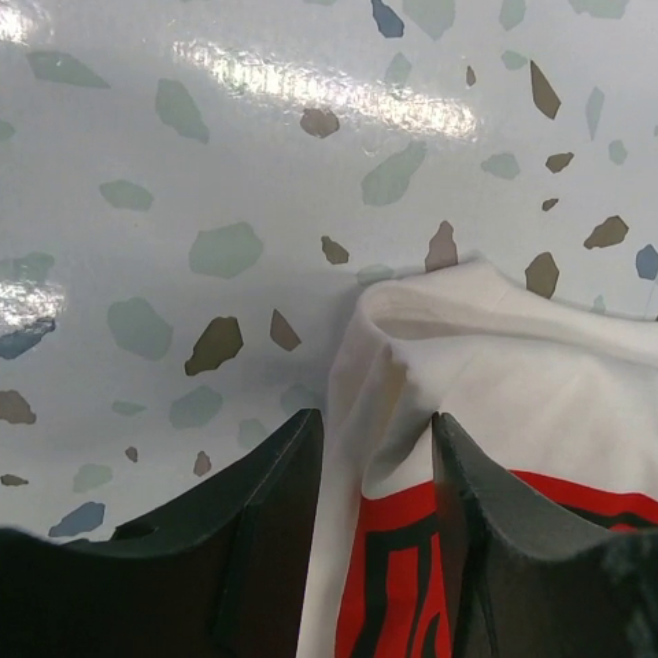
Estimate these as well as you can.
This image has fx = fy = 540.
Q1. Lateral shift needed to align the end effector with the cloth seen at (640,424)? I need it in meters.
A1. Right: 0.091 m

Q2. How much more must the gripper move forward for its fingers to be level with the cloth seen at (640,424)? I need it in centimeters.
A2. Approx. 1.9 cm

